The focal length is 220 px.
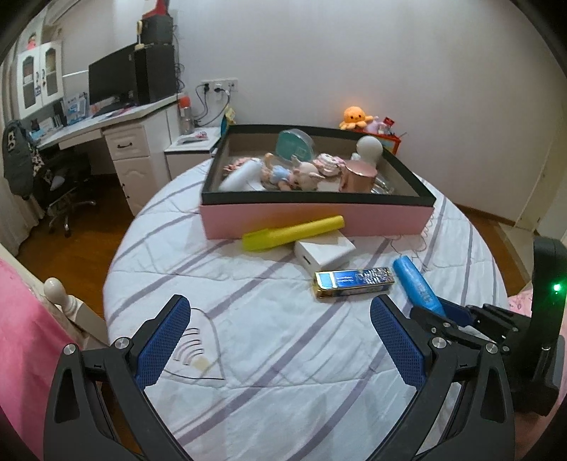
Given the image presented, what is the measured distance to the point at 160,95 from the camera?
95.4 cm

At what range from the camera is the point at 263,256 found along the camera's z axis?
0.216 meters

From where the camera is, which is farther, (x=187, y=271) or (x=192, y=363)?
(x=187, y=271)

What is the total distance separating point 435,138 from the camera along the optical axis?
123.1 cm

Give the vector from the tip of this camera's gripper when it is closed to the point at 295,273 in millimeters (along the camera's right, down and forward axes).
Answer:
(17, 3, 73)

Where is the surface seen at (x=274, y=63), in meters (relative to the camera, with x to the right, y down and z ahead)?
(-0.020, -1.037, 1.039)

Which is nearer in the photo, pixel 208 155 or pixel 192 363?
pixel 192 363

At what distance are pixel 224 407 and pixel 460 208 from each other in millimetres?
2411

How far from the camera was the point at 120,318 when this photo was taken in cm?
14.9

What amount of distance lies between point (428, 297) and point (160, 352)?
21.6cm

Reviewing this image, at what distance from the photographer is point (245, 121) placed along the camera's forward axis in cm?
131.6

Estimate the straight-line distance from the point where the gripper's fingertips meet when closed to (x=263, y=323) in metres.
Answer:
0.051

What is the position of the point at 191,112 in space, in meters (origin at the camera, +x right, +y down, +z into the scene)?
(-0.571, -0.797, 1.205)

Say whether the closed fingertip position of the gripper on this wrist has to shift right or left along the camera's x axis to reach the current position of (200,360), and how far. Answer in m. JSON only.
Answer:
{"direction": "left", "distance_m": 0.057}

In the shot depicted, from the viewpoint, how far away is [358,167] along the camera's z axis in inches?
10.34

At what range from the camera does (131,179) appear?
3.423 feet

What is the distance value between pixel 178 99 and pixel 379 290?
4.828ft

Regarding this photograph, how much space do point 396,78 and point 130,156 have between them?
168.3 centimetres

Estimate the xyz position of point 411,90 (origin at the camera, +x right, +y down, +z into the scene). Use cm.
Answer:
(90.6, -96.5, 103.3)

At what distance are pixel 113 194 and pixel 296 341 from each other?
2007 millimetres

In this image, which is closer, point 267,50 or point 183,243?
point 183,243

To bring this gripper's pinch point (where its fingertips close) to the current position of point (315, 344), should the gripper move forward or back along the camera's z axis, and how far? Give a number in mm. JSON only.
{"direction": "forward", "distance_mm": 22}

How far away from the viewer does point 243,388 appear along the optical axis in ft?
0.405

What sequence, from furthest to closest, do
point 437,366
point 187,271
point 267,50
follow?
point 267,50
point 187,271
point 437,366

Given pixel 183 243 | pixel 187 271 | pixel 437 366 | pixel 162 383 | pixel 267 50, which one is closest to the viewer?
pixel 437 366

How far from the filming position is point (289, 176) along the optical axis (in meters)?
0.281

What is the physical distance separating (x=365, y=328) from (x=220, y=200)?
0.574 ft
